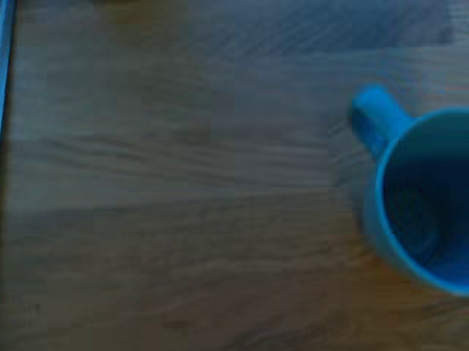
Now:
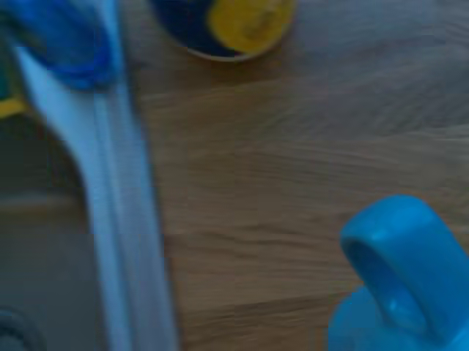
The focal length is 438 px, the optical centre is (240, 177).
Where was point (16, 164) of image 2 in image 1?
out of view
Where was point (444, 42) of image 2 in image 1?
out of view
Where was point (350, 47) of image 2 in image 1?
out of view
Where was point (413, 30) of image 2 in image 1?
out of view
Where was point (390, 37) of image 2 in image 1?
out of view
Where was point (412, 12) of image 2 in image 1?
out of view
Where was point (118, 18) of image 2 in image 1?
out of view
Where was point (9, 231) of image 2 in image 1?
out of view
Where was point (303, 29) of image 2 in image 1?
out of view
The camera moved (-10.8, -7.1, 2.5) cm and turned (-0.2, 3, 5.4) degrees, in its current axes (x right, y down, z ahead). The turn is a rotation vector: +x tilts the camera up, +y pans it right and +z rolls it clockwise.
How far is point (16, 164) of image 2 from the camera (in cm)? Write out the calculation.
Same point in image 1: out of view, so can't triangulate
Depth ≈ 48.6 cm
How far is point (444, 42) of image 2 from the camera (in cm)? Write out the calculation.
Same point in image 1: out of view, so can't triangulate
Depth ≈ 50.0 cm
